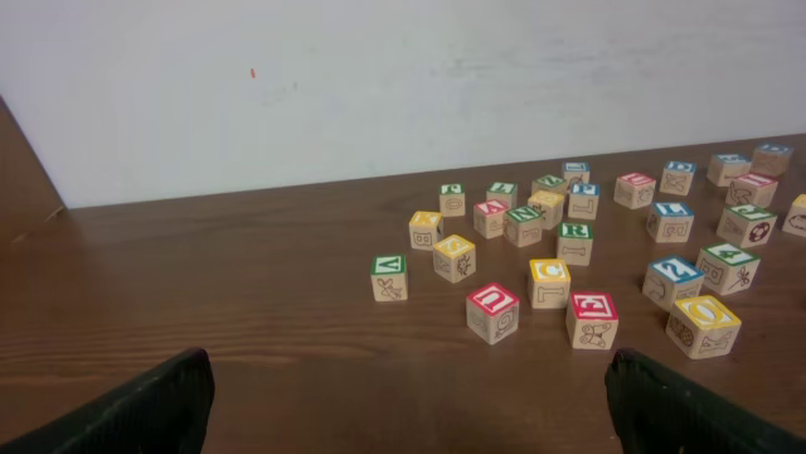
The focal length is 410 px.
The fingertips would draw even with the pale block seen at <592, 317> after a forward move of 16.2 cm.
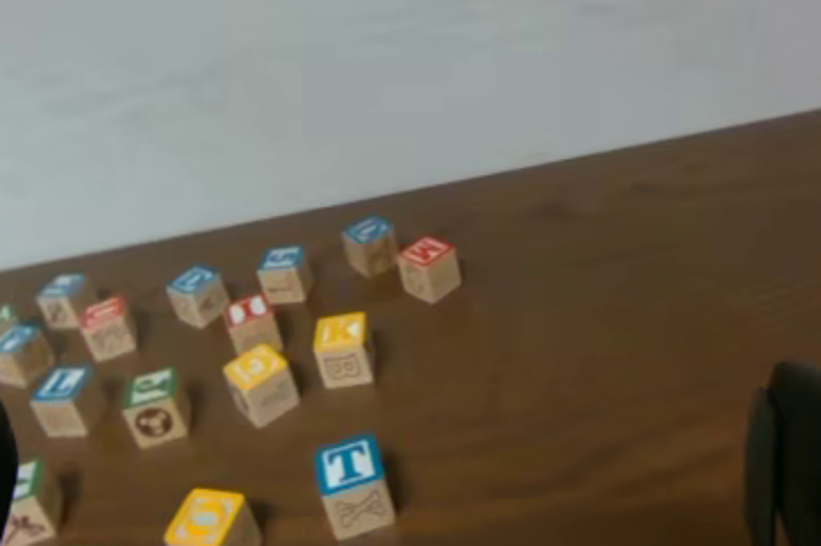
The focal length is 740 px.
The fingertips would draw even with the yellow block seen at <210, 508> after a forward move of 17.5 cm.
